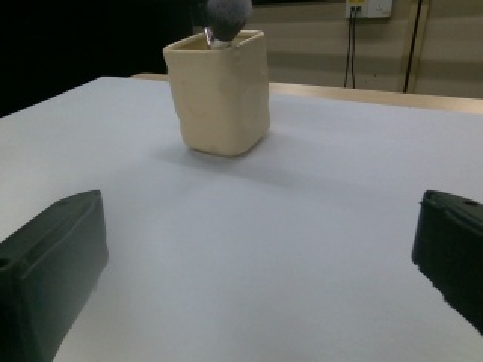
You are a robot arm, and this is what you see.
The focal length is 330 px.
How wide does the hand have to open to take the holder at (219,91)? 3.8 inches
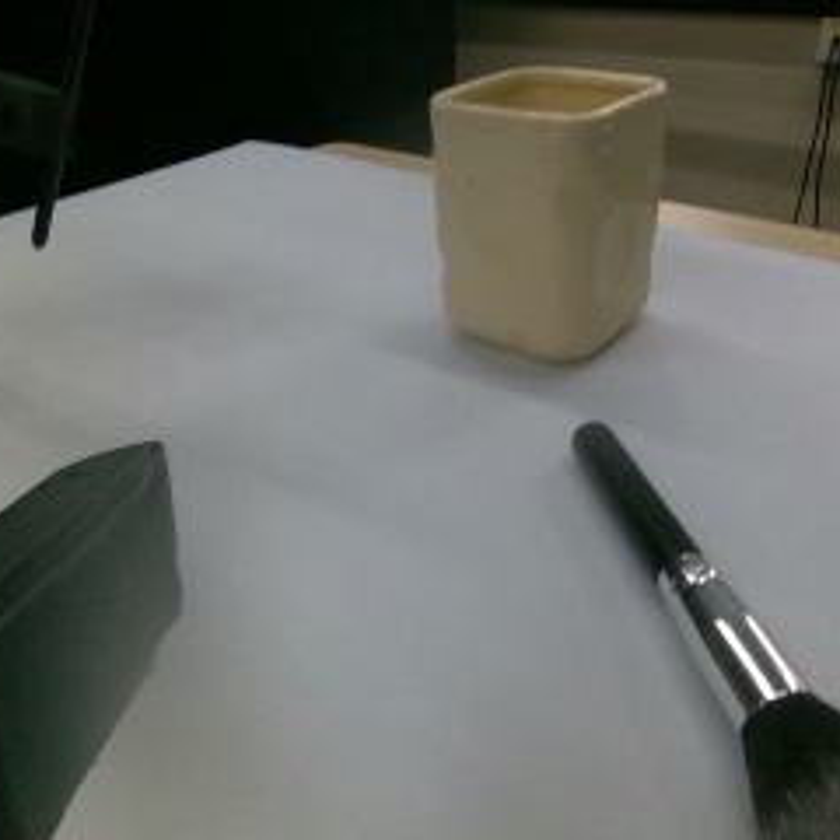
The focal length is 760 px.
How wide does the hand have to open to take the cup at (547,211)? 3.9 inches
